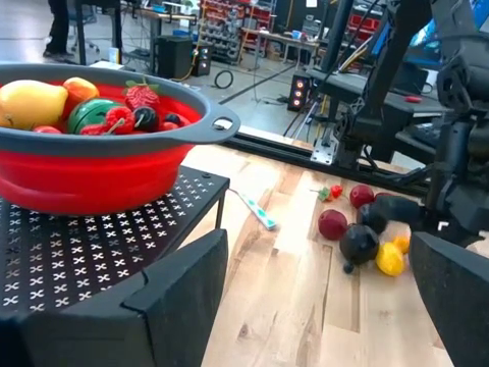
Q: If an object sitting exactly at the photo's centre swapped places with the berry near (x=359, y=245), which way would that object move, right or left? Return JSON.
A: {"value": "right"}
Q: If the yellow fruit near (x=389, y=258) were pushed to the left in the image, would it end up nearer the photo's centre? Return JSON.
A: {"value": "yes"}
